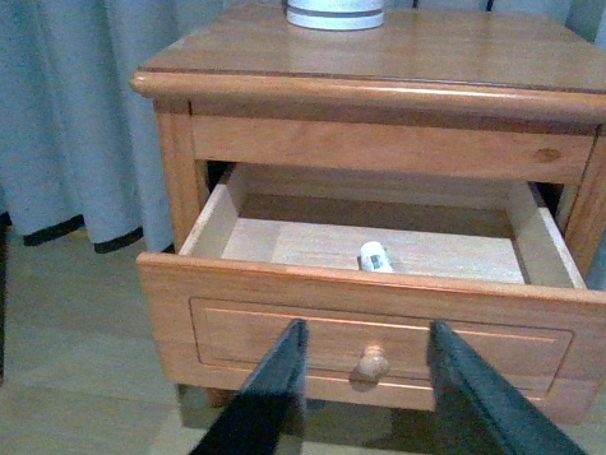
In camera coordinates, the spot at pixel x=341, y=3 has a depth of 24.5 in.
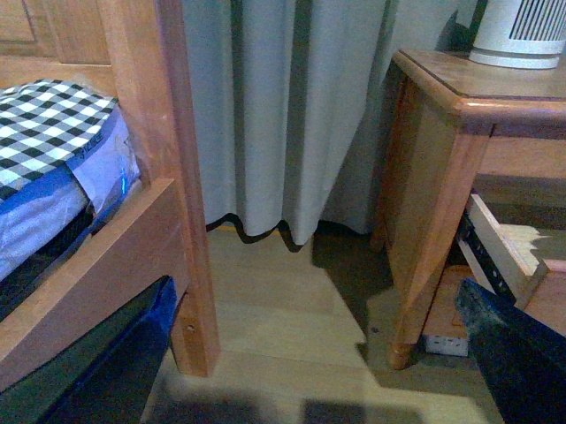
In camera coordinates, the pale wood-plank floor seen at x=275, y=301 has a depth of 31.0 in.
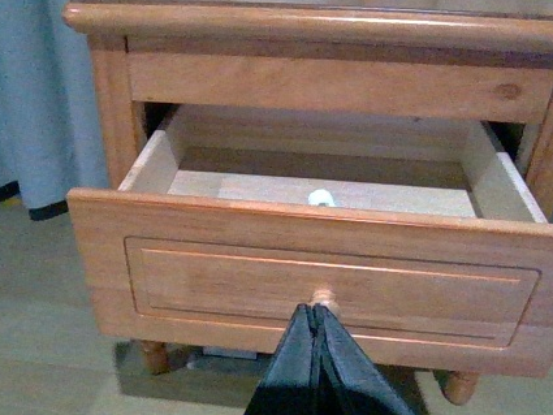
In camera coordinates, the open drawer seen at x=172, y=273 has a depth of 15.4 in.
